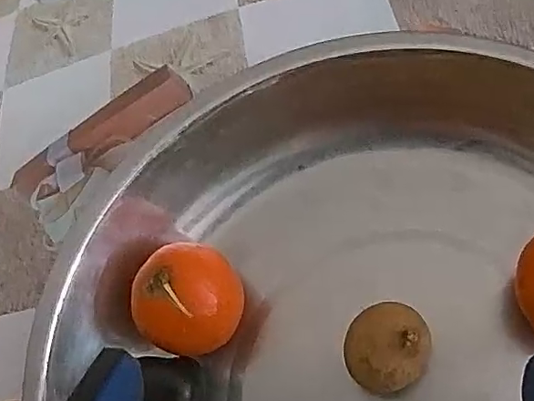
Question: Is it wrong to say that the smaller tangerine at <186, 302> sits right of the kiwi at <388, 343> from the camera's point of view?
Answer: yes

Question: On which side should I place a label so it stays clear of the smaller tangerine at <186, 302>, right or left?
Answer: right

